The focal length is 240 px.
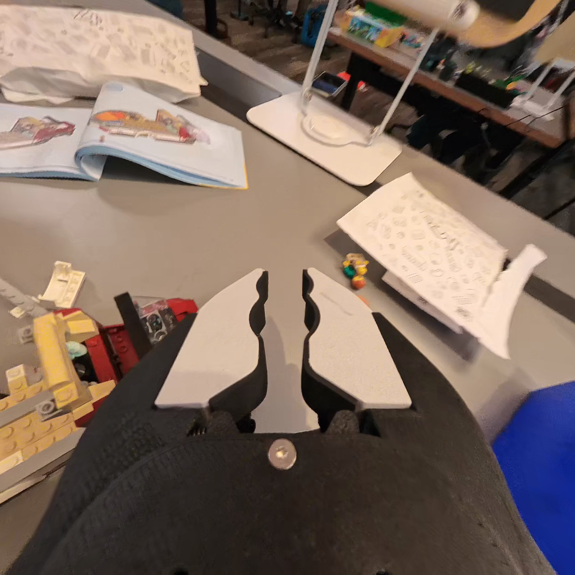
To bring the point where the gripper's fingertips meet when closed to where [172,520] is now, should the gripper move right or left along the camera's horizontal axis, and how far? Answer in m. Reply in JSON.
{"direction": "left", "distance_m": 0.019}

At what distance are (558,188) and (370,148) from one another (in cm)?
334.2

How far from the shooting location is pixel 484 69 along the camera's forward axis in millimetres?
1348

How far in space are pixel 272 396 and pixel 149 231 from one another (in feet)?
0.638

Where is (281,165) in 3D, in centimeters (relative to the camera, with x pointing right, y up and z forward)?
(-0.8, 16.8, 33.2)

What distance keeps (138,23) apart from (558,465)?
2.030 feet

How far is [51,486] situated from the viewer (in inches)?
5.48

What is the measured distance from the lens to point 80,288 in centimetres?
19.8

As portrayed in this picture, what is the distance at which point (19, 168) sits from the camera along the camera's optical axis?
24.1 cm

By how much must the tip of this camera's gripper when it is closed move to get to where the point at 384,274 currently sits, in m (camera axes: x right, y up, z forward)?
(0.108, 0.006, 0.123)

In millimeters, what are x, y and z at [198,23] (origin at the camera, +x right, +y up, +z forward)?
(-994, 2933, 2683)

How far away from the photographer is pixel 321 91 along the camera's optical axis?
1.681 meters

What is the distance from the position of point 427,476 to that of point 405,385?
0.077ft

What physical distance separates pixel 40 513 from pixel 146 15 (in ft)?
2.633

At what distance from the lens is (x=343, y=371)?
71 mm

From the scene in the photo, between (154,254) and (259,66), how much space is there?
19.07 inches

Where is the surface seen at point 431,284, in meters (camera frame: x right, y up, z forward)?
(0.143, 0.003, 0.240)

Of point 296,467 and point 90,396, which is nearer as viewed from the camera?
point 296,467

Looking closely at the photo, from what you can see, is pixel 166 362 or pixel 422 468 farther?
pixel 166 362

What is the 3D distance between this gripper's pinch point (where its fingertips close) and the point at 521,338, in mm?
284

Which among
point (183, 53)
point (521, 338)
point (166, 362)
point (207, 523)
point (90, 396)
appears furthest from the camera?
point (183, 53)

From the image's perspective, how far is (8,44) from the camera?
288 mm

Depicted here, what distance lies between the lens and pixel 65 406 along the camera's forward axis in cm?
10.6

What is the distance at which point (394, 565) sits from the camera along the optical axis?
0.122ft

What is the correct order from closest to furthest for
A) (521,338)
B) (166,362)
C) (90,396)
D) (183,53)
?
(166,362) < (90,396) < (521,338) < (183,53)

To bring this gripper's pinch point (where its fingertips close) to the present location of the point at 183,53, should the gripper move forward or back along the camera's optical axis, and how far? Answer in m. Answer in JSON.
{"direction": "forward", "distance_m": 0.215}

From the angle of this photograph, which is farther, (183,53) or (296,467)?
(183,53)
